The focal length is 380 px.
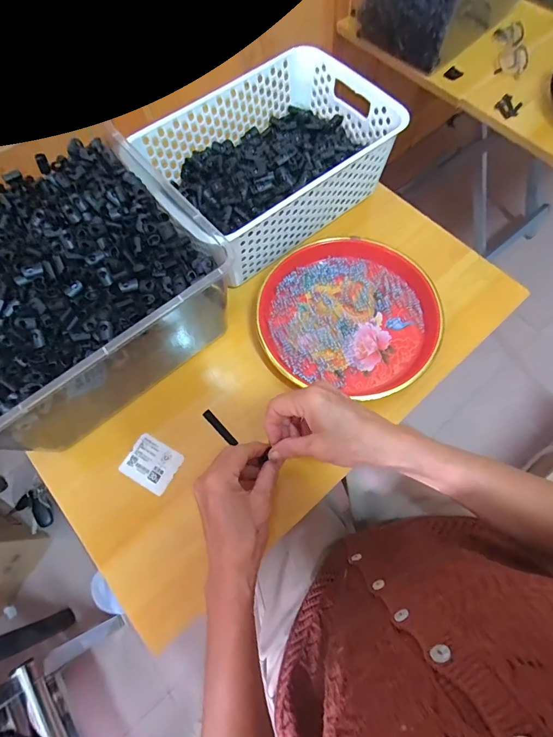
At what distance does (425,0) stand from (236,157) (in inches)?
17.93

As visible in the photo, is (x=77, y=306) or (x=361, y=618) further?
(x=77, y=306)

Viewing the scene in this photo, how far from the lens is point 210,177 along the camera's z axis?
1.694 feet

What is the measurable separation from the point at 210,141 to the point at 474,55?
0.520 meters

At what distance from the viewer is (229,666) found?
0.288m

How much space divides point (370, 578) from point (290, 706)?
13.4 centimetres

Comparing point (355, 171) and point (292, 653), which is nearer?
point (292, 653)

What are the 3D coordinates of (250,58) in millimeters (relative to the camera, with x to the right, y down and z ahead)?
(-45, -524, 649)

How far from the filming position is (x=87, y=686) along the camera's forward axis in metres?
0.751

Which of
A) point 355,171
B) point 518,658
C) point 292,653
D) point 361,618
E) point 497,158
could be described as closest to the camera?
point 518,658

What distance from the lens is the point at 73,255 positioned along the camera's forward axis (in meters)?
0.408

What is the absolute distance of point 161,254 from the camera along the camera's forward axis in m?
0.430

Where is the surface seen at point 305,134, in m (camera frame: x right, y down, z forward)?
(0.041, -0.337, 0.552)

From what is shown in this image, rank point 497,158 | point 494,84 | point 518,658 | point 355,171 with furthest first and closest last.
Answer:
point 497,158 → point 494,84 → point 355,171 → point 518,658

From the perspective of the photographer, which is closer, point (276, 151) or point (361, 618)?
point (361, 618)

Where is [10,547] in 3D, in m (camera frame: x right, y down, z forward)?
(-0.538, 0.361, 0.776)

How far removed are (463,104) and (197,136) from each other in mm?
453

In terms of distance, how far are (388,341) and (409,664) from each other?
1.072 ft

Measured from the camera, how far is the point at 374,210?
583 mm

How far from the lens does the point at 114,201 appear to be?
0.430 meters

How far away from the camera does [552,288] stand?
1.141m

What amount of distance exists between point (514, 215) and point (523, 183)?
91mm

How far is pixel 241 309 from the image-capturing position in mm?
506
